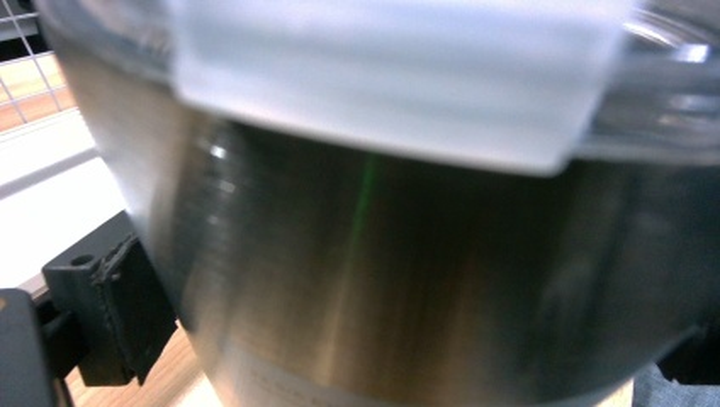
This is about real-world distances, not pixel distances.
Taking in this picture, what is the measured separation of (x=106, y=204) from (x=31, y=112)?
0.172 m

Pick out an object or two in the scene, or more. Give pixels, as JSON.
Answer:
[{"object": "tumbler", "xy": [408, 278]}]

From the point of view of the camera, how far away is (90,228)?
202 mm

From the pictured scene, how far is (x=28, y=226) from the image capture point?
200mm

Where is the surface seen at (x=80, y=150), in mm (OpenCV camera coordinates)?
(-195, -38, 254)

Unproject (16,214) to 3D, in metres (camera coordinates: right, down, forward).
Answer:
(-0.193, 0.006, 0.206)

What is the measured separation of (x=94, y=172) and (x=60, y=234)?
0.182ft

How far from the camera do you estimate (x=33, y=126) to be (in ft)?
0.894

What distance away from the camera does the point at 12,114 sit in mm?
301

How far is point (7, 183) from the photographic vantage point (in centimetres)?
22.4

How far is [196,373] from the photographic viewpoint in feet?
0.518

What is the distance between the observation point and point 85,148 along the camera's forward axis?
25.6 centimetres

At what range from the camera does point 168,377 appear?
0.506ft
